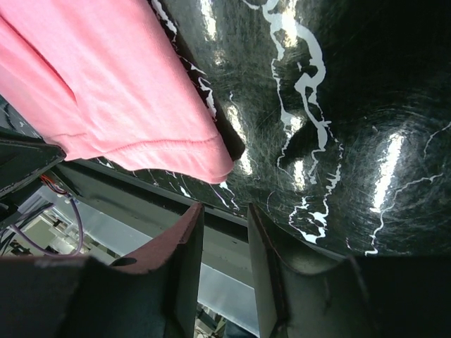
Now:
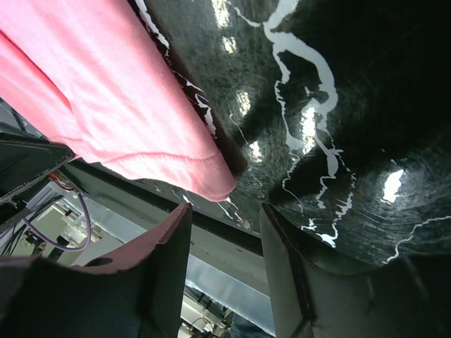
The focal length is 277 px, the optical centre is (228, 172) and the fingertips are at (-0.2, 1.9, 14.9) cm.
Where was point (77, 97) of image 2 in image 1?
[84, 87]
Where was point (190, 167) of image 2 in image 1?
[191, 150]
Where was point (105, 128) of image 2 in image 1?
[109, 117]
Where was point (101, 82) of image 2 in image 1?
[109, 70]
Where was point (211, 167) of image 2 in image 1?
[211, 148]
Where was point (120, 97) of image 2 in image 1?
[127, 84]
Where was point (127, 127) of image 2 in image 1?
[130, 115]
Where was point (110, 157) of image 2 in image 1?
[112, 147]
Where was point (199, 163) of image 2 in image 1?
[201, 144]
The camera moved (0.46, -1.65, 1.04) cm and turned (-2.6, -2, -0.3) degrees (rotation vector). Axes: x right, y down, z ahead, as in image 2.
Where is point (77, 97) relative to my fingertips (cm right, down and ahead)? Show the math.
Match in image 1: (84, 87)
Lens distortion: small
With the camera's turn undone = (84, 87) rotated by (2.6, 2, 0.3) degrees = (94, 74)
Parallax in y = 74 − 97 = -23 px
Pixels from centre = 74 − 172 = -98 px
Depth = (focal length × move down − pixels from centre × move ahead) ÷ parallax = (277 × (-1.65) − (-98) × 1.04) ÷ (-23) = (-457.05 − (-101.92)) ÷ (-23) = -355.13 ÷ (-23) = 15.4 cm
Right of the camera = (x − centre x) × depth ÷ focal length = (77 − 228) × 15.4 ÷ 277 = -8.4 cm
Down from the camera = (y − centre y) × depth ÷ focal length = (97 − 172) × 15.4 ÷ 277 = -4.2 cm
From the fingertips = (right, down, depth) − fingertips = (-8.4, -4.2, 15.4) − (-0.2, 1.9, 14.9) = (-8.2, -6.1, 0.5) cm
Would the fingertips close on that exact spot? no
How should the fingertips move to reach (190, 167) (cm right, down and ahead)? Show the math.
Match in image 1: (191, 150)
Lens distortion: small
With the camera's turn undone = (191, 150) rotated by (2.6, 2, 0.3) degrees = (201, 137)
Parallax in y = 137 − 167 = -30 px
Pixels from centre = 137 − 172 = -35 px
Depth = (focal length × move down − pixels from centre × move ahead) ÷ parallax = (277 × (-1.65) − (-35) × 1.04) ÷ (-30) = (-457.05 − (-36.4)) ÷ (-30) = -420.65 ÷ (-30) = 14.0 cm
Right of the camera = (x − centre x) × depth ÷ focal length = (190 − 228) × 14.0 ÷ 277 = -1.9 cm
Down from the camera = (y − centre y) × depth ÷ focal length = (167 − 172) × 14.0 ÷ 277 = -0.3 cm
From the fingertips = (right, down, depth) − fingertips = (-1.9, -0.3, 14.0) − (-0.2, 1.9, 14.9) = (-1.7, -2.2, -0.9) cm
Would the fingertips close on that exact spot? no
